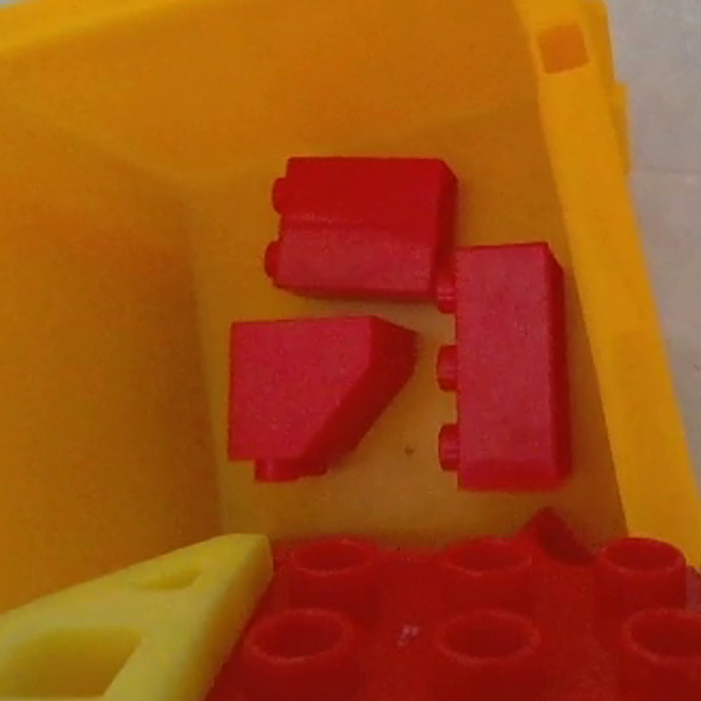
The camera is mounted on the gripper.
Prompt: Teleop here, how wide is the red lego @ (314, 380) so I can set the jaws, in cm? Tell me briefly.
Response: A gripper closing on the red lego @ (314, 380) needs an opening of about 3.5 cm.

